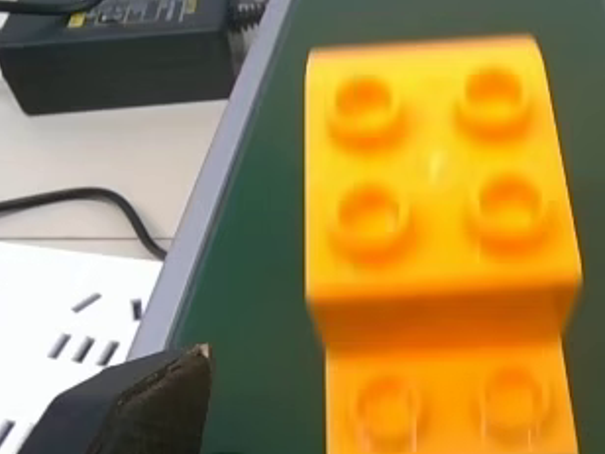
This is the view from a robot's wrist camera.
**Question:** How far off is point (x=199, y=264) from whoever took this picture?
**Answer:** Point (x=199, y=264) sits about 145 mm away.

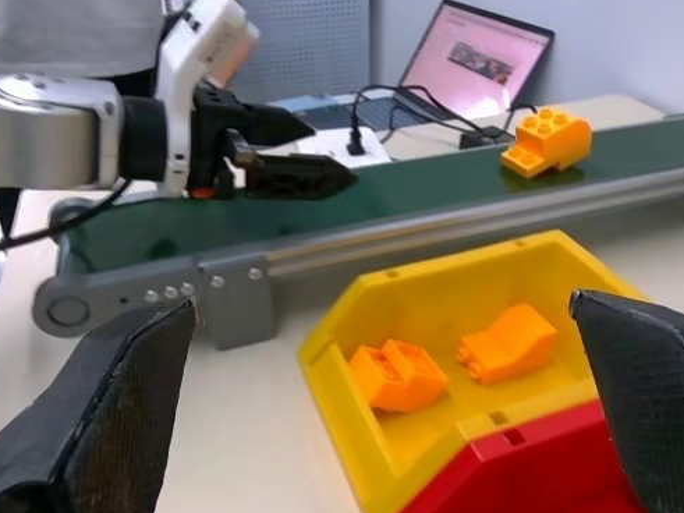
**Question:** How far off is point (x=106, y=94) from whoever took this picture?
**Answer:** Point (x=106, y=94) sits about 308 mm away.

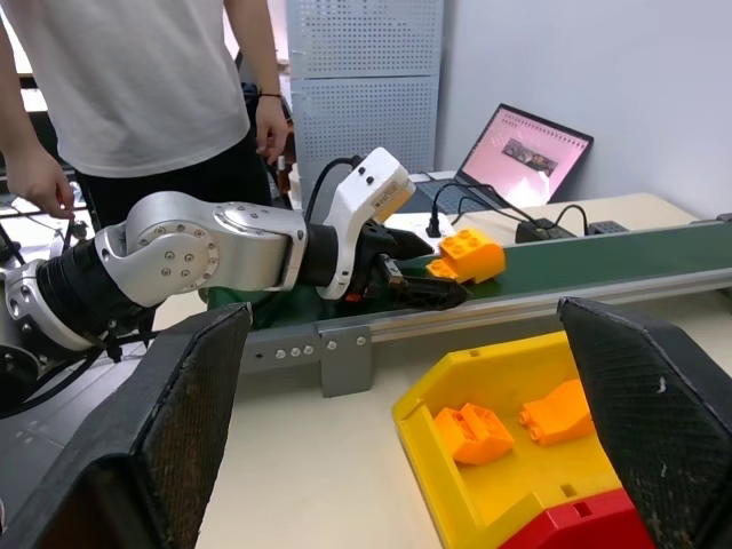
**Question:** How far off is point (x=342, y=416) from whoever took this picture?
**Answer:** Point (x=342, y=416) sits about 378 mm away.

